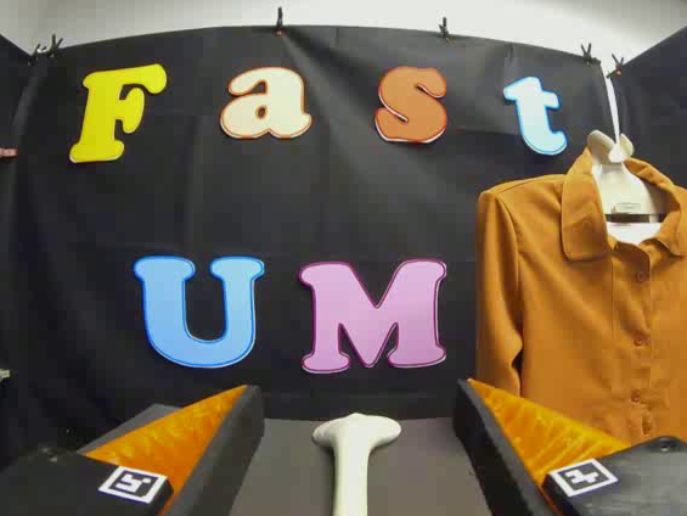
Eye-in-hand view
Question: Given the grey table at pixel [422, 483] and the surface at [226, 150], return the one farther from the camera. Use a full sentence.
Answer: Checking the grey table at pixel [422, 483] against the surface at [226, 150], the farther from the camera turns out to be the surface at [226, 150].

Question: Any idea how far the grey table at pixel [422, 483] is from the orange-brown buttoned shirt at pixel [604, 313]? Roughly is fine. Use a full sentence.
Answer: The segment joining the grey table at pixel [422, 483] and the orange-brown buttoned shirt at pixel [604, 313] has a length of 32 cm.

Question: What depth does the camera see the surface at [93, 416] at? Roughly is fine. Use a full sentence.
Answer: From the lens, the surface at [93, 416] is about 87 cm away.

